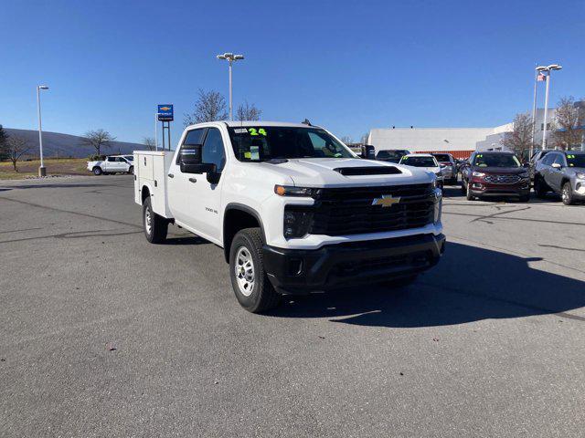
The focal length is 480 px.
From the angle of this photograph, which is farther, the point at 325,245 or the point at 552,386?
the point at 325,245

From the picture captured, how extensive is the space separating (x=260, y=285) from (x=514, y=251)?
16.6ft

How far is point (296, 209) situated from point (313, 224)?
205mm

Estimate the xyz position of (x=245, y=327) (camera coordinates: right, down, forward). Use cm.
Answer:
(-45, 103, 450)

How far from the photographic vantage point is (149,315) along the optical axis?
4852 mm

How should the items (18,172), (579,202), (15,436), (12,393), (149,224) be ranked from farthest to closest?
(18,172)
(579,202)
(149,224)
(12,393)
(15,436)

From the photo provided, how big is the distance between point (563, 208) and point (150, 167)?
38.0 ft

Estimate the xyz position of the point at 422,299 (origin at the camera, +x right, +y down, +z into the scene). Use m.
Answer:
(1.45, 0.90, 5.28)

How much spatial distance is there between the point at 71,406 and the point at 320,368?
1.75 meters

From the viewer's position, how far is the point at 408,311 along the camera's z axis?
4.90 m

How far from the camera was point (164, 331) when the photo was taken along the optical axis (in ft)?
14.5

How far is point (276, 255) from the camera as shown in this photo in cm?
416

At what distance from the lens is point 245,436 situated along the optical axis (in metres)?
2.80

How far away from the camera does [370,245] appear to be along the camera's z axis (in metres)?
4.28

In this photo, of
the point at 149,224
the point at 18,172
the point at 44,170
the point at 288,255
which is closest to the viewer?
the point at 288,255

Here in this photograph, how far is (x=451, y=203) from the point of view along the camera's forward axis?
15.0m

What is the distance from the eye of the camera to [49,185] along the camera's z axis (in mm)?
26688

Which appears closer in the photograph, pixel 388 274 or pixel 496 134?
pixel 388 274

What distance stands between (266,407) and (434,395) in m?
1.15

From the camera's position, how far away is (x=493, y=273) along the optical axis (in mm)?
6375

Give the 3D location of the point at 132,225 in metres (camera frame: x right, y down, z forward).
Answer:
(-3.61, 0.16, 10.76)

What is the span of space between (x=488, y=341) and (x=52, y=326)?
403cm
